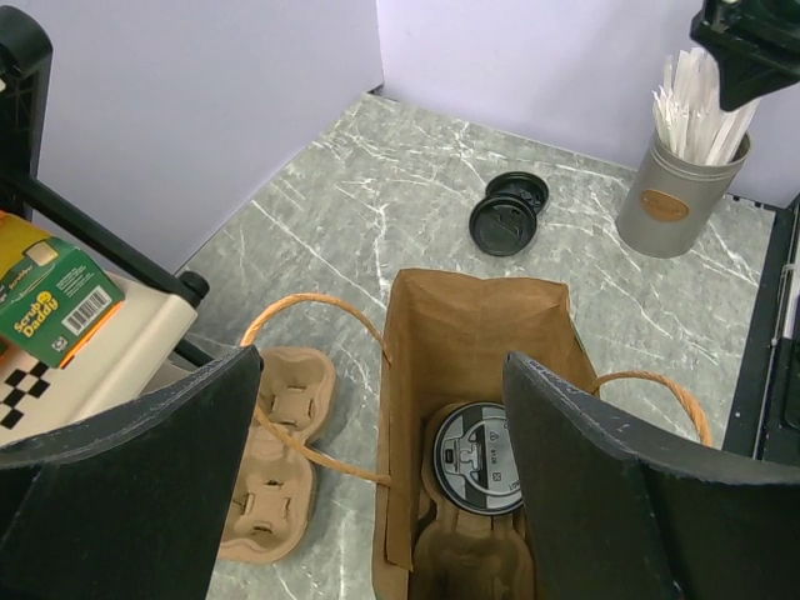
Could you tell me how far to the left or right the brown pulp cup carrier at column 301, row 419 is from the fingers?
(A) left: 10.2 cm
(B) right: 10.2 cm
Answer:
(A) left: 10.2 cm
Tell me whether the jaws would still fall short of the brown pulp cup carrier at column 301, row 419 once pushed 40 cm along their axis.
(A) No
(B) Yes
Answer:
(A) No
